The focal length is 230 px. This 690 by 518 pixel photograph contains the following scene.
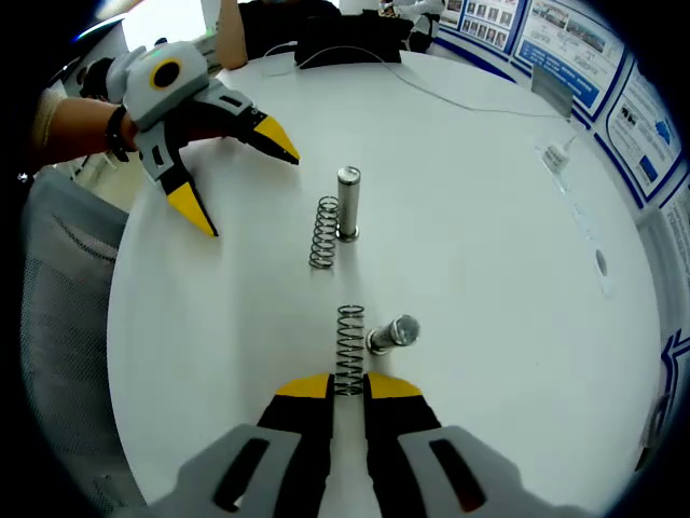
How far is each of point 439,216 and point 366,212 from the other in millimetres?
60

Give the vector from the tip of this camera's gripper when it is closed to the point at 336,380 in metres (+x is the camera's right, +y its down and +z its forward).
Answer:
(-0.011, 0.005, -0.004)

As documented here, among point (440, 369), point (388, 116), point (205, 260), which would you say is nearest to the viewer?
point (440, 369)

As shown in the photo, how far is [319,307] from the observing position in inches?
5.47

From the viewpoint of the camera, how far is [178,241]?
154 mm

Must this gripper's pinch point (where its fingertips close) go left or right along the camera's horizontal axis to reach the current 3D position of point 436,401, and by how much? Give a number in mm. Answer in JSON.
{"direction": "right", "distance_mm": 50}

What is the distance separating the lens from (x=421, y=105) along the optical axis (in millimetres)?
250

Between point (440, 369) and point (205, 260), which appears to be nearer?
point (440, 369)

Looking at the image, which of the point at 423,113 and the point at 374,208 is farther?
the point at 423,113

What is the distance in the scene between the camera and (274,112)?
0.756 feet

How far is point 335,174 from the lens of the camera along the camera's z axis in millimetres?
183

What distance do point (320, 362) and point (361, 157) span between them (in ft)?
0.571

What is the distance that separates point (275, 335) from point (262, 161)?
0.522ft

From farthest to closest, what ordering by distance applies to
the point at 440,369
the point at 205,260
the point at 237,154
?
the point at 237,154
the point at 205,260
the point at 440,369

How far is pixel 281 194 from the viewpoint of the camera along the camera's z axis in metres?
0.173

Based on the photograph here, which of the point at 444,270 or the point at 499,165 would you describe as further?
the point at 499,165

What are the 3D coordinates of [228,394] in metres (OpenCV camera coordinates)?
(-0.077, 0.081, 0.113)

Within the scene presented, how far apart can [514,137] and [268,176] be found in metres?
0.362

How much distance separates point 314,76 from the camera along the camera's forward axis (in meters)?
0.289

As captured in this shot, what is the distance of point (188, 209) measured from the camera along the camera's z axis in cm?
12.7

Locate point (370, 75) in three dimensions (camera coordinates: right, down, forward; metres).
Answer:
(0.037, -0.337, 0.294)

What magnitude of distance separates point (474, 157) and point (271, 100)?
28.0 centimetres

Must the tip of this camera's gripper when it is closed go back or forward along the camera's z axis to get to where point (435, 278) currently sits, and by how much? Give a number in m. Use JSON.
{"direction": "forward", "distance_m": 0.023}

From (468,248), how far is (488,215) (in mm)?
49

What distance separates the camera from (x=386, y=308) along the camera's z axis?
0.460ft

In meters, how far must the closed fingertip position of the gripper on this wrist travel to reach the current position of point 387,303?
0.046

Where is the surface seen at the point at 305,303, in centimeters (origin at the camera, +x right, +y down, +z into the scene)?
(-2.7, 2.3, 13.9)
